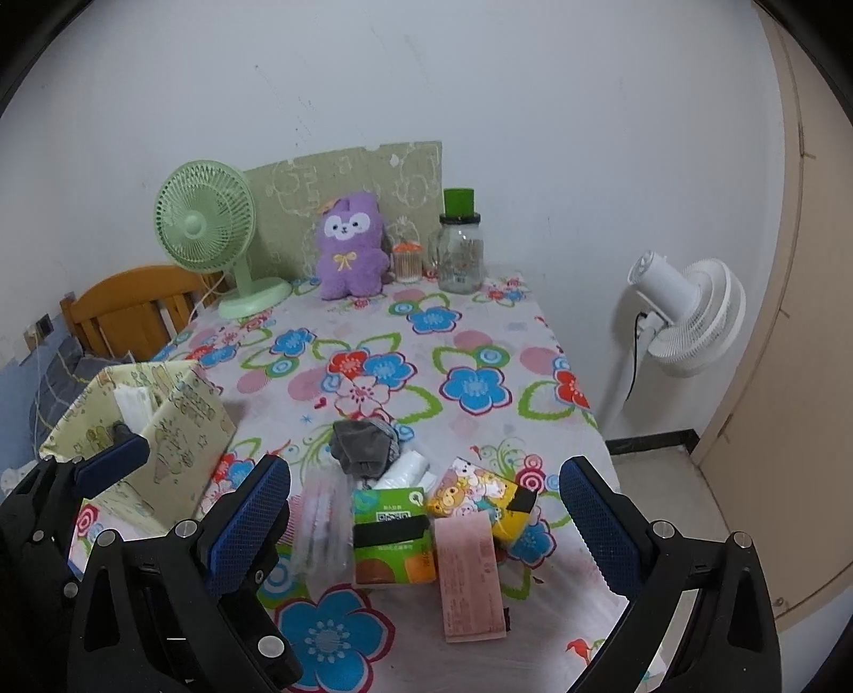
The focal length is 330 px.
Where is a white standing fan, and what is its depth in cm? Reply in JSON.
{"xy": [688, 315], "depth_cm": 50.6}
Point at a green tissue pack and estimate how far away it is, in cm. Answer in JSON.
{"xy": [392, 533], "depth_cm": 20.1}
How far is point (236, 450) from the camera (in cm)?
30.0
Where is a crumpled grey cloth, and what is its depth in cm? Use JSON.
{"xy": [365, 440], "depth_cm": 26.3}
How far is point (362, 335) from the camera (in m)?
0.476
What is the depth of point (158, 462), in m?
0.195
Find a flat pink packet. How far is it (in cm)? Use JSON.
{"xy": [469, 576], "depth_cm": 18.0}
